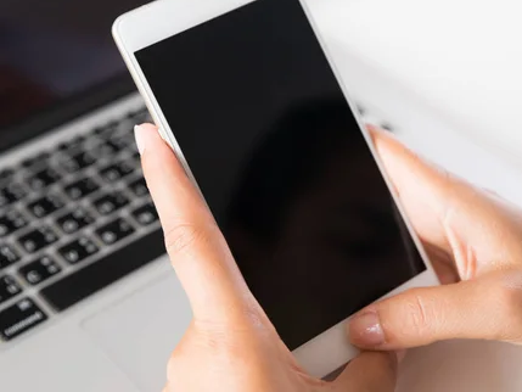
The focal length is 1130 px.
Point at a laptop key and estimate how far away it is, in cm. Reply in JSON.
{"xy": [104, 272], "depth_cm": 48.4}
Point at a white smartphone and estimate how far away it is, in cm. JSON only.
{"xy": [274, 152], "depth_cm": 43.2}
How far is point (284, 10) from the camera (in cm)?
44.0
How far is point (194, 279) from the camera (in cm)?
39.0
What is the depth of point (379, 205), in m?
0.445
